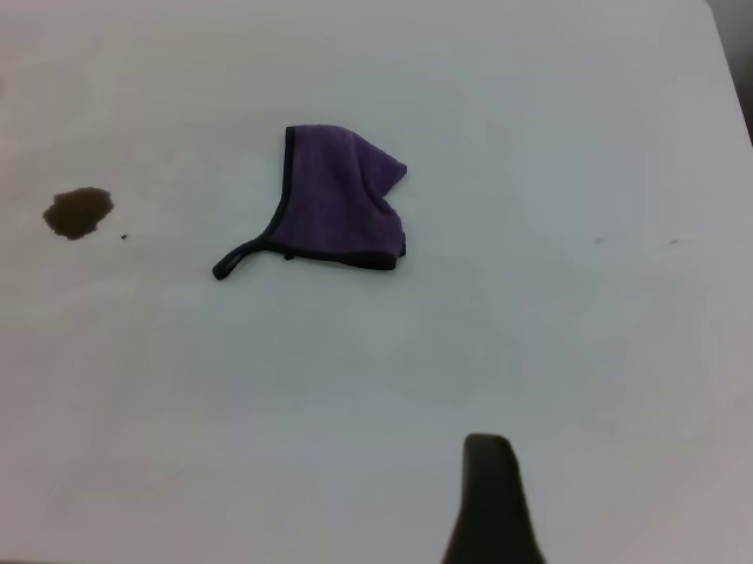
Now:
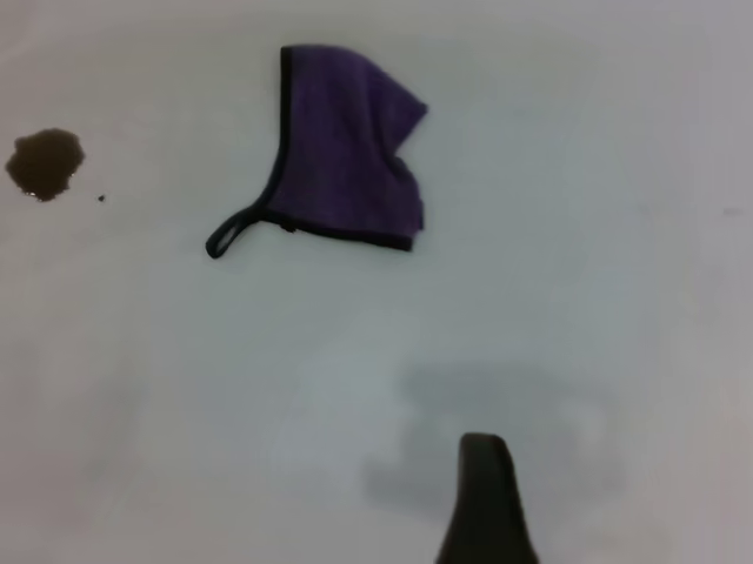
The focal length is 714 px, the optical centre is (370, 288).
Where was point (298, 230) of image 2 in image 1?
[295, 257]
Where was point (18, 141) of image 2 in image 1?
[56, 196]
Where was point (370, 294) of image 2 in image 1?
[360, 306]
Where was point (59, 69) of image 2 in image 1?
[100, 147]
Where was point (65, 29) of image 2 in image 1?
[108, 121]
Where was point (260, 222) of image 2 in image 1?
[262, 251]
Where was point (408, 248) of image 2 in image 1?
[393, 269]
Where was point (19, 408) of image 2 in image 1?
[22, 407]
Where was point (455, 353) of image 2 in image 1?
[440, 353]
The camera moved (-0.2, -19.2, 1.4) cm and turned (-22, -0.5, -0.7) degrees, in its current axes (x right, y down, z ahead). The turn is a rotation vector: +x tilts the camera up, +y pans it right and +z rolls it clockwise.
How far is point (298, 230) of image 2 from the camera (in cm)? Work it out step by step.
Match in image 1: (295, 257)
Lens distortion: small
With the camera's turn undone = (295, 257) rotated by (22, 0.5, 0.7) degrees = (297, -38)
Disparity in y = -38 − 230 = -268 px
Pixels from centre = -38 − 288 = -326 px
Depth = (focal length × move down − pixels from centre × move ahead) ÷ disparity = (714 × (-19.2) − (-326) × 1.4) ÷ (-268) = (-13708.8 − (-456.4)) ÷ (-268) = -13252.4 ÷ (-268) = 49.4 cm
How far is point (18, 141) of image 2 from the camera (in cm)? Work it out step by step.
Match in image 1: (56, 196)
Lens distortion: small
With the camera's turn undone = (56, 196) rotated by (22, 0.5, 0.7) degrees = (24, -117)
Disparity in y = -117 − 141 = -258 px
Pixels from centre = -117 − 288 = -405 px
Depth = (focal length × move down − pixels from centre × move ahead) ÷ disparity = (714 × (-19.2) − (-405) × 1.4) ÷ (-258) = (-13708.8 − (-567)) ÷ (-258) = -13141.8 ÷ (-258) = 50.9 cm
